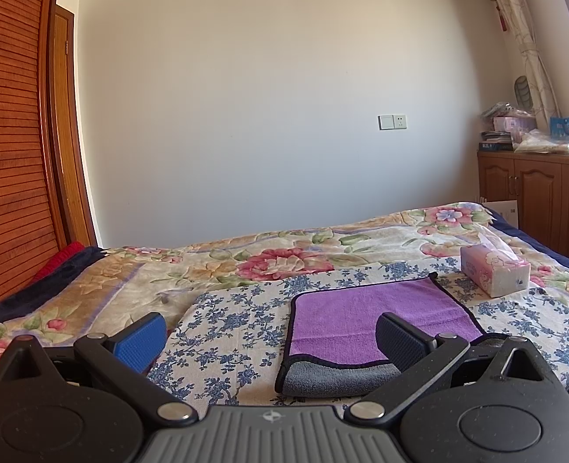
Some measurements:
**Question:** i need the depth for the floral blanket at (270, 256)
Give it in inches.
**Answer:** Close to 37.6 in.

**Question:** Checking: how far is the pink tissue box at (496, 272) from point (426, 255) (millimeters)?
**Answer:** Close to 317 mm.

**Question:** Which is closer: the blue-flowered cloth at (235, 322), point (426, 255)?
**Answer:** I'd say the blue-flowered cloth at (235, 322).

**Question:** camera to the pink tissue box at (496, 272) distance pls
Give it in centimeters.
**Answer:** 46.7 cm, roughly.

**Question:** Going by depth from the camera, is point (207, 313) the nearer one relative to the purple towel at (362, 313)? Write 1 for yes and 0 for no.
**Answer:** 0

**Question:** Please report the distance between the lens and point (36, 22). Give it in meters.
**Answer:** The depth is 0.672 m.

